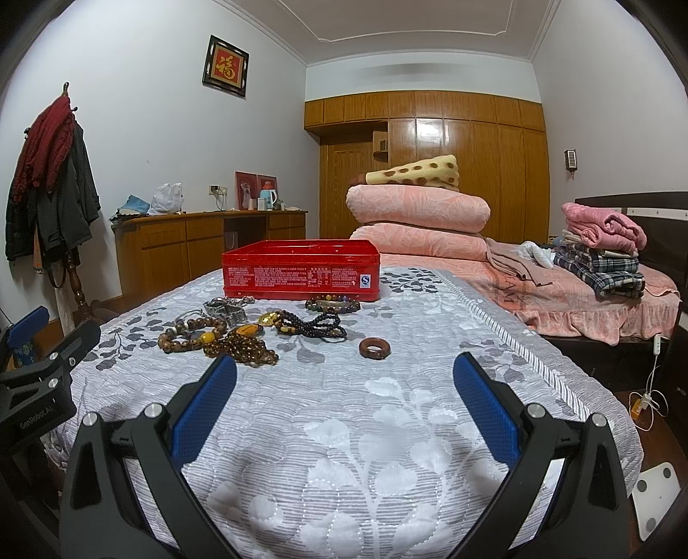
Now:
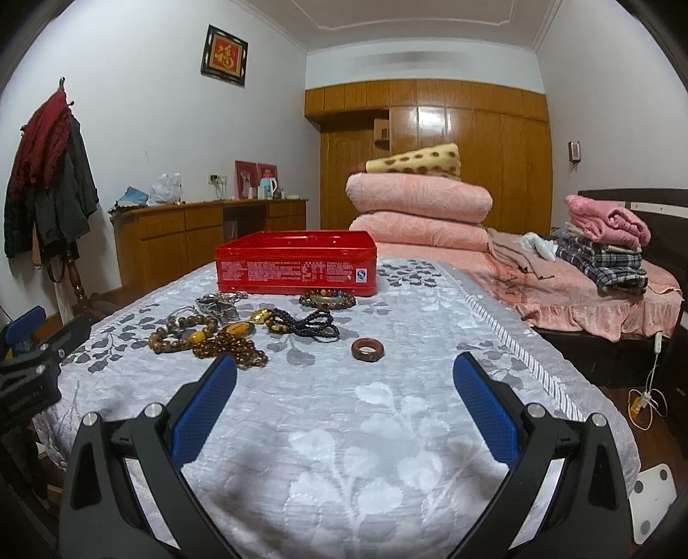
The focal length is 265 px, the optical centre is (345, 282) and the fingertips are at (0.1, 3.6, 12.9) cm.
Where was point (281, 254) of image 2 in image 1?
[286, 260]
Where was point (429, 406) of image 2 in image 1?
[436, 397]
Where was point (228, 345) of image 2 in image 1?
[239, 345]
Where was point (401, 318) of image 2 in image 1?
[405, 320]
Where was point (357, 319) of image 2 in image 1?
[363, 321]
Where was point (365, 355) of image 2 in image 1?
[372, 353]
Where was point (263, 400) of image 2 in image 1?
[276, 395]
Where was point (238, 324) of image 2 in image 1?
[247, 326]
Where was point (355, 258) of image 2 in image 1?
[359, 264]
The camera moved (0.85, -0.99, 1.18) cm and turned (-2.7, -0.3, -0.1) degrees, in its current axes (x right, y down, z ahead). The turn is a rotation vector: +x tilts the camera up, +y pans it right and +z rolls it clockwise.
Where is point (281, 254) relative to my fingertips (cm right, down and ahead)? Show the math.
Match in image 1: (286, 260)
Lens distortion: small
Corrected for the turn = (286, 260) rotated by (2.7, 0.3, 0.1) degrees = (287, 247)
Shift in y = 247 - 254 = -7 px, too small to triangulate
Estimated depth ~ 36.1 cm
Right of the camera ~ -8.9 cm
Down from the camera ~ -3.9 cm
Offset = (right, down, depth) - fingertips = (-8.9, -3.9, 36.1) - (0.1, 3.6, 12.9) = (-9.0, -7.5, 23.2) cm
Would the fingertips close on that exact spot? no
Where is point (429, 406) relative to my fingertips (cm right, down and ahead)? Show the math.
Match in image 1: (436, 397)
Lens distortion: significant, but it mostly cancels in the depth
Corrected for the turn = (436, 397) rotated by (2.7, 0.3, 0.1) degrees = (436, 383)
Shift in y = 383 - 406 = -23 px
Pixels from centre = 383 - 282 = 101 px
Depth = (focal length * move down - pixels from centre * move ahead) / shift = (265 * (-0.99) - 101 * 1.18) / (-23) = (-262.35 - 119.18) / (-23) = -381.53 / (-23) = 16.6 cm
Right of the camera ~ 6.0 cm
Down from the camera ~ 8.8 cm
Offset = (right, down, depth) - fingertips = (6.0, 8.8, 16.6) - (0.1, 3.6, 12.9) = (5.9, 5.2, 3.7) cm
Would the fingertips close on that exact spot? no
